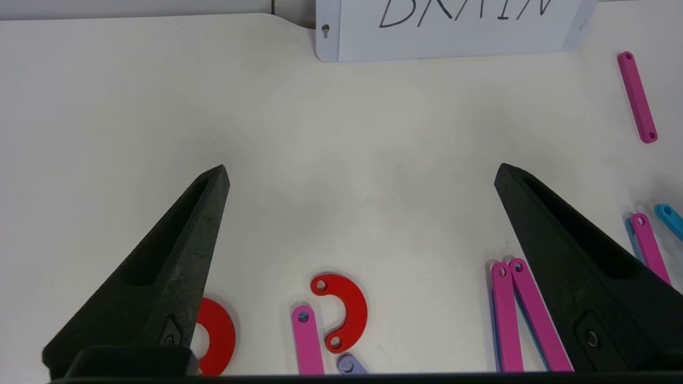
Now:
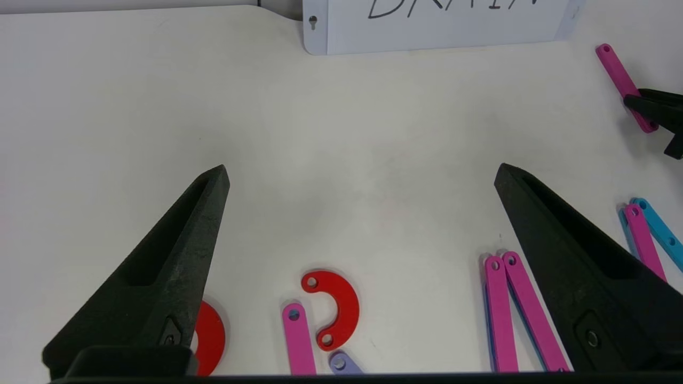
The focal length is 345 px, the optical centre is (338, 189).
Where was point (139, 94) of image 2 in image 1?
[154, 98]
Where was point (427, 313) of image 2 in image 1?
[434, 318]
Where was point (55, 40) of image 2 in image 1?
[75, 45]
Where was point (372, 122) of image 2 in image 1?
[382, 128]
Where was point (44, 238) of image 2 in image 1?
[61, 237]
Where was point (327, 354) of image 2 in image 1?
[336, 356]
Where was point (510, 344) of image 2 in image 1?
[517, 350]
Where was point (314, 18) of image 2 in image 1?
[326, 26]
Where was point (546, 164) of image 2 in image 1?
[552, 172]
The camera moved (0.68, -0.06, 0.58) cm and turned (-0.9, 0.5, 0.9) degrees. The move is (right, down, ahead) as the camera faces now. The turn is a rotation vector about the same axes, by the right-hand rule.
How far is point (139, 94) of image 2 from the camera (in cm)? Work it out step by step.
Same point in image 1: (154, 98)
Lens distortion: small
Without the rotation = (154, 98) rotated by (0.9, -0.5, -0.9) degrees = (148, 95)
Parallax in x = 148 - 139 = 9 px, too small to triangulate
Estimated depth: about 33.1 cm
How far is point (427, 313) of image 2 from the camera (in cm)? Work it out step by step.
Same point in image 1: (434, 318)
Lens distortion: small
Without the rotation = (434, 318) rotated by (0.9, -0.5, -0.9) degrees = (432, 310)
Parallax in x = 432 - 427 = 5 px, too small to triangulate
Estimated depth: about 32.3 cm
